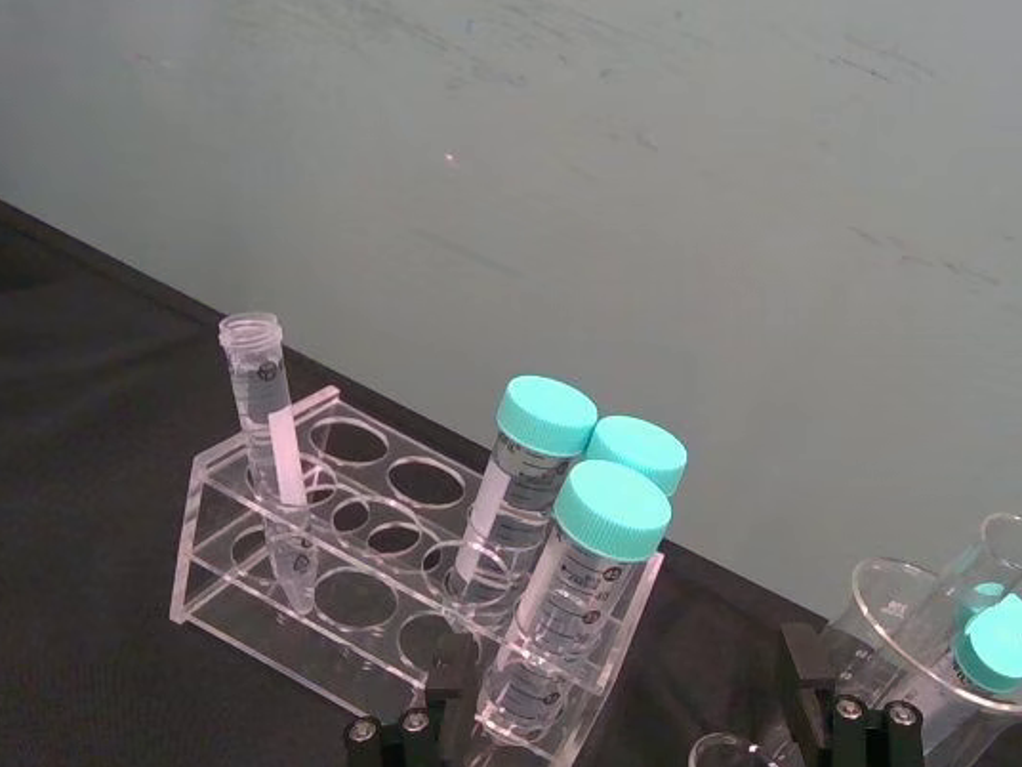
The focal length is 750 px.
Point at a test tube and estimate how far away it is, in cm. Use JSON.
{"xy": [544, 416], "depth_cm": 24.5}
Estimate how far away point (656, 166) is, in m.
0.699
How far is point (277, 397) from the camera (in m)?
0.237
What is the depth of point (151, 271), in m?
0.911
